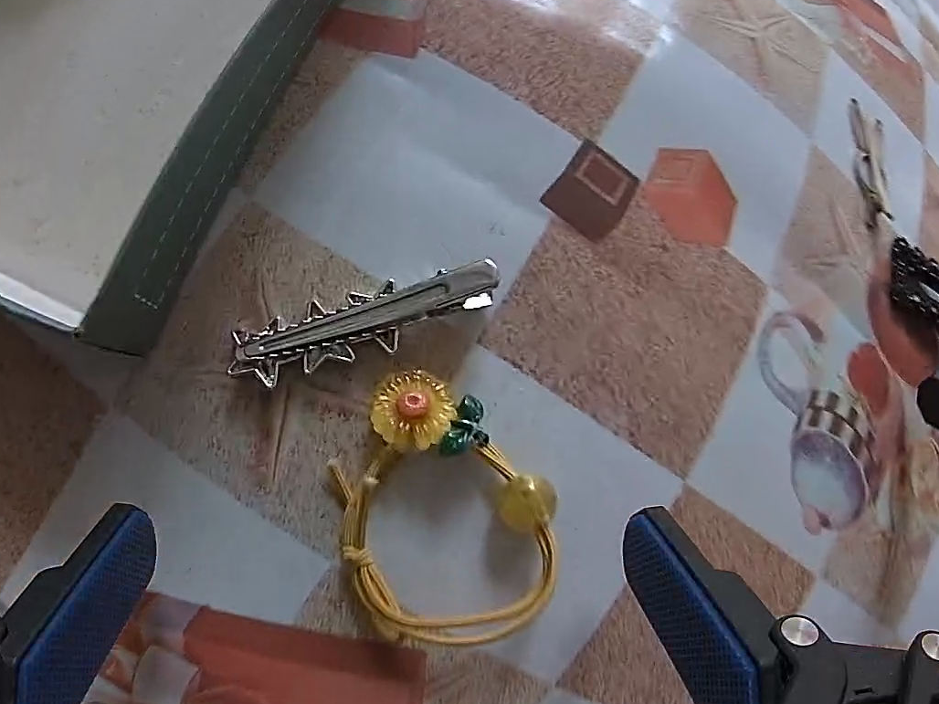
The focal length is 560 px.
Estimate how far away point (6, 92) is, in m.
0.13
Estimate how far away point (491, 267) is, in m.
0.13
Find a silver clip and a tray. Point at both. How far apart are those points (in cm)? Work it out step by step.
Silver clip: at (368, 319), depth ≈ 12.7 cm
Tray: at (63, 145), depth ≈ 13.2 cm
Offset across the image ≈ 10.0 cm
Depth offset = 13.2 - 12.7 = 0.5 cm
Straight-line distance = √(offset across the image² + depth offset²) = √(10.0² + 0.5²) = 10.0 cm
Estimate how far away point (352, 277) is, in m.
0.13
